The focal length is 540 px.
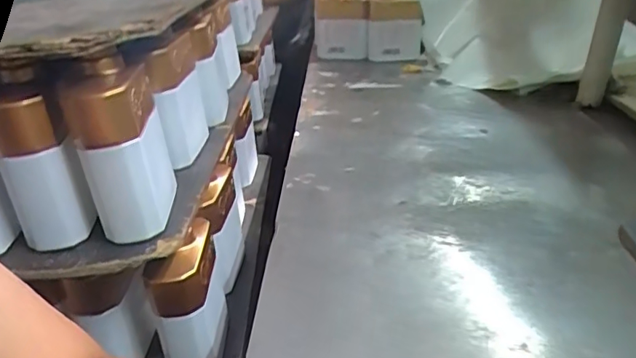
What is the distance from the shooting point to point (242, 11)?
1.004 meters

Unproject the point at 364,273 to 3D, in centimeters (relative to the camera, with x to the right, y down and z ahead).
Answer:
(4.1, 8.3, 47.7)

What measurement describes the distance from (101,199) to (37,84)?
0.355ft

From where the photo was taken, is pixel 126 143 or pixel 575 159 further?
pixel 575 159

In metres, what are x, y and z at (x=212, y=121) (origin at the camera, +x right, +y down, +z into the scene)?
(-0.131, -0.071, 0.674)

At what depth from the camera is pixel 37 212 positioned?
44.8 centimetres

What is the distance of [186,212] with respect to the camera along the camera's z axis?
501 millimetres

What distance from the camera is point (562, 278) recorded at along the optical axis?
1.548 feet

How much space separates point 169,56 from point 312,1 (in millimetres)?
613

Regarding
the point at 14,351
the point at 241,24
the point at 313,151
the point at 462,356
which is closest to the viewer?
the point at 14,351

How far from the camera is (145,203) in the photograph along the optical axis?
458 mm

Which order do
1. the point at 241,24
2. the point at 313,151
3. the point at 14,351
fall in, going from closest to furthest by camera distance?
the point at 14,351 < the point at 313,151 < the point at 241,24

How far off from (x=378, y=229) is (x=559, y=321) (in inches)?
7.09

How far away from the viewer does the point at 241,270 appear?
2.298 ft

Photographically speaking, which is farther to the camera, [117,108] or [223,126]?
[223,126]

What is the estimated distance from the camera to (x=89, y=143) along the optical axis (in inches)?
16.53

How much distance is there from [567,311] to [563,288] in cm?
2.7

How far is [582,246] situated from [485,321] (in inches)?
5.48

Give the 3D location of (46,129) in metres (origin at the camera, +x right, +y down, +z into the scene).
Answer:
(-0.215, -0.039, 0.428)

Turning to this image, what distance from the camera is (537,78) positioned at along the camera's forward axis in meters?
0.639

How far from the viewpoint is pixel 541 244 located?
50.3 cm

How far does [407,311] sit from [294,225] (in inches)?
6.80

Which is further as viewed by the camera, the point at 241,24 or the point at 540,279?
the point at 241,24
